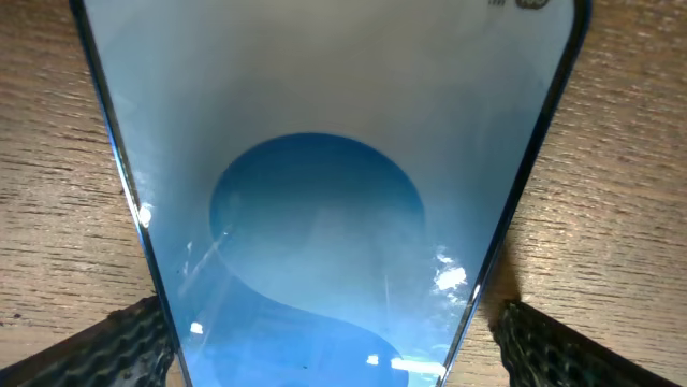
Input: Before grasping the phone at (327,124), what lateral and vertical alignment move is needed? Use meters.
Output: left 0.002; up 0.055
